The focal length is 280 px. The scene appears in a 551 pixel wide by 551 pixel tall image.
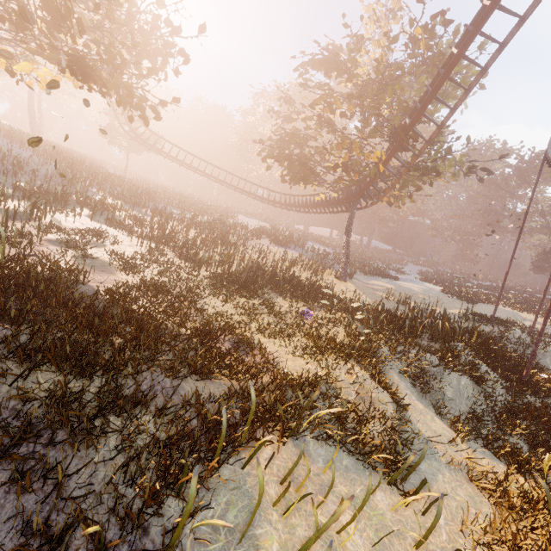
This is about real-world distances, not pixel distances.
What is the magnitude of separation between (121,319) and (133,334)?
833 millimetres

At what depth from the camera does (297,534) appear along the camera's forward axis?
3990 mm

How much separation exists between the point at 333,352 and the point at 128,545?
7133 millimetres

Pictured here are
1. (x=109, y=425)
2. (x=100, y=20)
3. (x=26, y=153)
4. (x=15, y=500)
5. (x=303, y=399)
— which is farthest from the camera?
(x=26, y=153)

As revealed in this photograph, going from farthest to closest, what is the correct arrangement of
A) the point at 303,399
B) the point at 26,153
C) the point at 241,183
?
the point at 241,183
the point at 26,153
the point at 303,399

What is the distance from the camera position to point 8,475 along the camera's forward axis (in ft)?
10.7

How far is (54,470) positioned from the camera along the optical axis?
3.21 meters

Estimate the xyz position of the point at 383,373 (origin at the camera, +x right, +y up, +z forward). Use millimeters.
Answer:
(3729, -3372, 9508)

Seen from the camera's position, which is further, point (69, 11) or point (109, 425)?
point (69, 11)

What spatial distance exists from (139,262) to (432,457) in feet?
40.5

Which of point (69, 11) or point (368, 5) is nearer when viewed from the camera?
point (69, 11)

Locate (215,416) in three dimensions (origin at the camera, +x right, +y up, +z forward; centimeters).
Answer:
(-109, -257, 504)

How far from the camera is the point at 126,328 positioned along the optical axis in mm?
7035

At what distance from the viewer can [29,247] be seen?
9.59 meters

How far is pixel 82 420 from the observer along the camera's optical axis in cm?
393

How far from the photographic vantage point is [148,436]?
14.3ft

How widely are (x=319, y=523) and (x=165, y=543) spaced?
2443 mm

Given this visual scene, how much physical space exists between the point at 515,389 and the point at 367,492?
10514 millimetres

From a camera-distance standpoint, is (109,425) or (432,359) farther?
(432,359)

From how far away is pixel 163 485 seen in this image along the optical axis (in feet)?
11.0

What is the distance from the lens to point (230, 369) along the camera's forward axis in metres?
7.14

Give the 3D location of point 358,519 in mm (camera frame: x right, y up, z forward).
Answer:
(1451, -4264, 4812)

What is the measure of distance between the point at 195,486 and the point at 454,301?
95.7 feet
